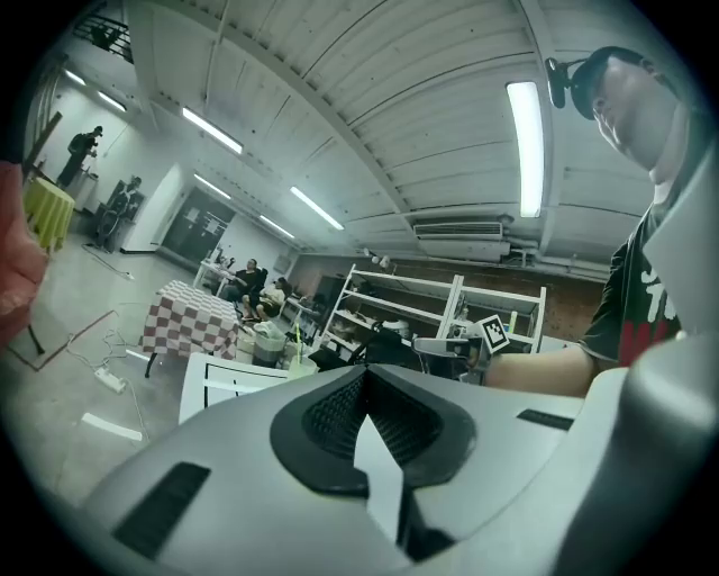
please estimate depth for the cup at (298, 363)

approx. 19.1 in

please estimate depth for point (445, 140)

approx. 51.4 in

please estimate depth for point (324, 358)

approx. 73.1 in

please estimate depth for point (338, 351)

approx. 89.8 in

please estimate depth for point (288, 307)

approx. 207.8 in

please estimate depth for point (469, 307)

approx. 92.1 in

